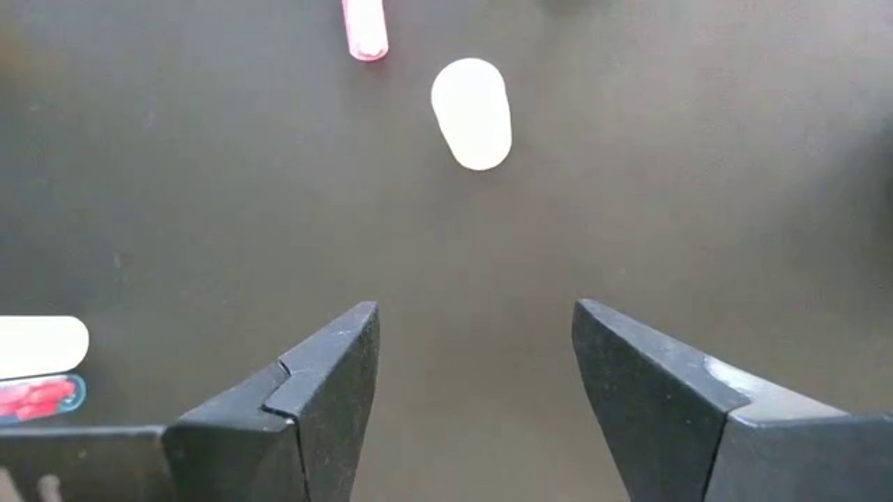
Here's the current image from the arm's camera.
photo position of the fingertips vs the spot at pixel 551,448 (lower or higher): higher
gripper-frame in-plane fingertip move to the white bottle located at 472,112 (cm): right 0.1, up 4.3
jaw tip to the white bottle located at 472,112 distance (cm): 11.5
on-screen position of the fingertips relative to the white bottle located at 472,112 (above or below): below
